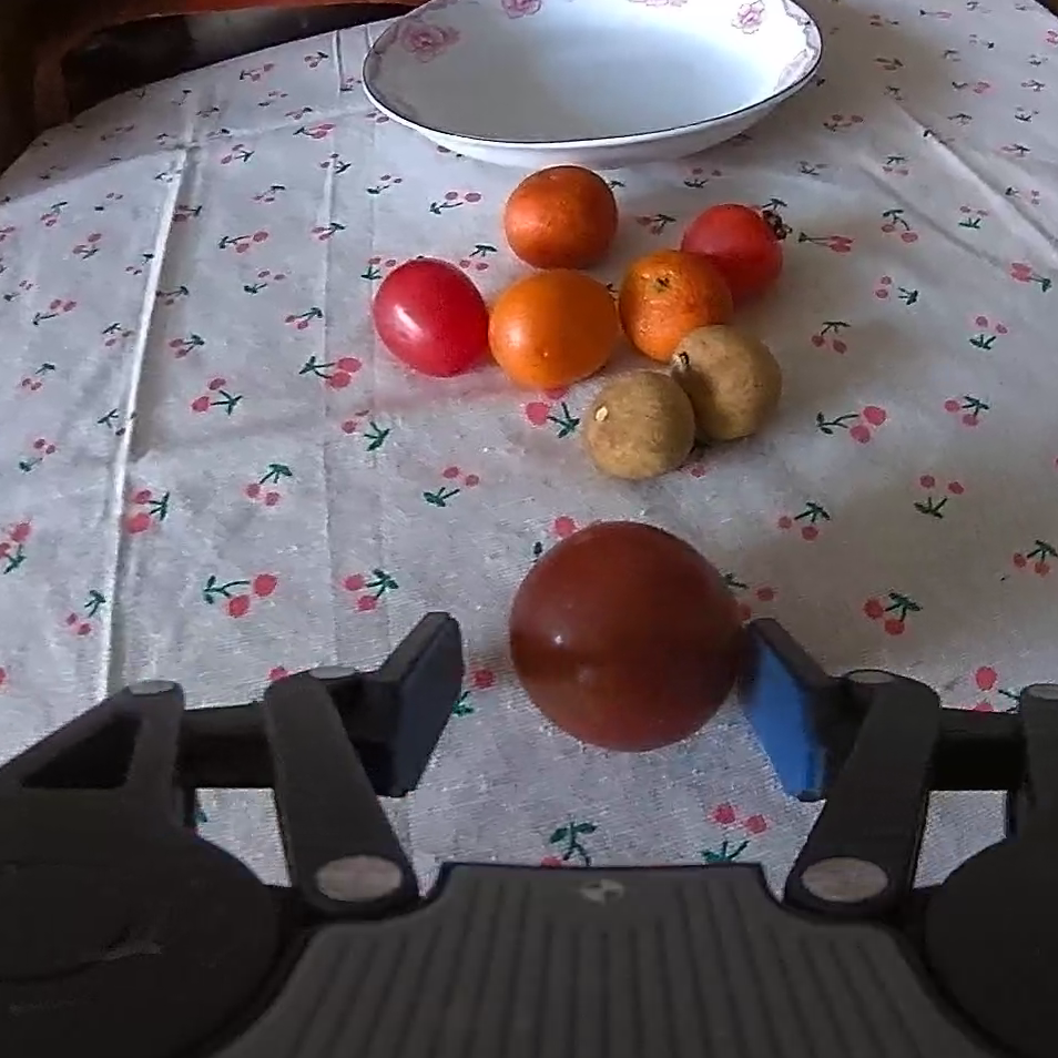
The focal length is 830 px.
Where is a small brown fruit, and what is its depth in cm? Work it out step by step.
Pixel: (726, 369)
Endpoints: (704, 327), (754, 431)
Size in the image = sqrt((754 - 704)**2 + (431 - 327)**2) = 115 px
True size ~ 2.7 cm
Depth = focal length * true size / size in the image = 830 * 2.7 / 115 = 19.5 cm
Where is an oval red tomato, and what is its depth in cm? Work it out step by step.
Pixel: (430, 315)
Endpoints: (430, 258), (430, 375)
Size in the image = 375 - 258 = 117 px
True size ~ 3.1 cm
Depth = focal length * true size / size in the image = 830 * 3.1 / 117 = 22.0 cm
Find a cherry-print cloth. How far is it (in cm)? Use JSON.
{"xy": [141, 445], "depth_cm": 20.9}
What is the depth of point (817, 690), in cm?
10.3
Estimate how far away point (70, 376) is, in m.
0.230
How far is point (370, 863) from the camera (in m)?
0.062
